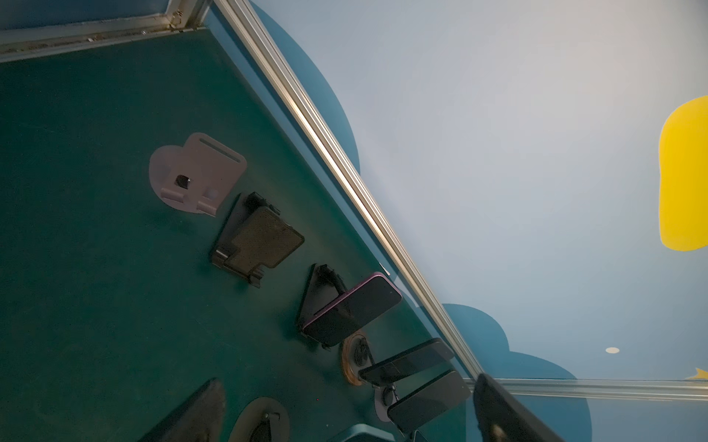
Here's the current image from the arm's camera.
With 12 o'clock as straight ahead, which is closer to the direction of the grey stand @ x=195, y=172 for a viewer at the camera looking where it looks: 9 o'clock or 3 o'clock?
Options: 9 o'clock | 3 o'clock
9 o'clock
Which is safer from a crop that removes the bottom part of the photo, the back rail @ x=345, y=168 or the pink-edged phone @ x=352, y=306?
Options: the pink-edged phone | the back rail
the back rail
